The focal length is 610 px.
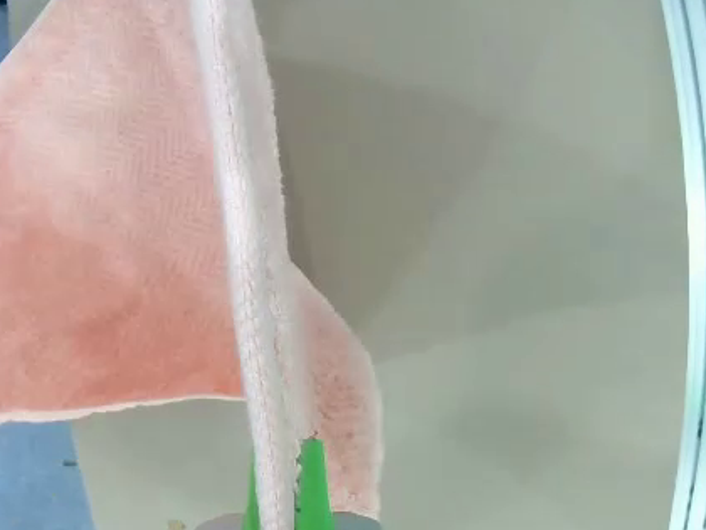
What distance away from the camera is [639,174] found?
0.466 m

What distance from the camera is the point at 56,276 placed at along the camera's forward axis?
1.443 feet

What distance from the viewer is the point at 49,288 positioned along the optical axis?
1.434ft

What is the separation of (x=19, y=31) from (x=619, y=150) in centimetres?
56.2

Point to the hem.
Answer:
(261, 406)

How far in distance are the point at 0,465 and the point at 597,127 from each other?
6.200ft

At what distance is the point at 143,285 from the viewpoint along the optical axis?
45.3 cm

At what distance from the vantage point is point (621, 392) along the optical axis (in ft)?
1.618

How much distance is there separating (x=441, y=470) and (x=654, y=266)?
258 mm

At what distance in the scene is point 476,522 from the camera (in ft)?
1.723

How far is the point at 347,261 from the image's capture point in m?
0.507

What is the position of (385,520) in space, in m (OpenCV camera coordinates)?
(0.034, 0.237, 0.535)

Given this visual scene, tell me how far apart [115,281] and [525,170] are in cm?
33.7

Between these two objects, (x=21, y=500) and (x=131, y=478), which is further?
(x=21, y=500)

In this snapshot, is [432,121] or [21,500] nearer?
[432,121]

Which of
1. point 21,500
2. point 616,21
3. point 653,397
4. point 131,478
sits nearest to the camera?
point 616,21

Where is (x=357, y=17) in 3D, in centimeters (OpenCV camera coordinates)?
(0.7, -20.4, 47.7)

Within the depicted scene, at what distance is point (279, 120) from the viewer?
49.6 cm
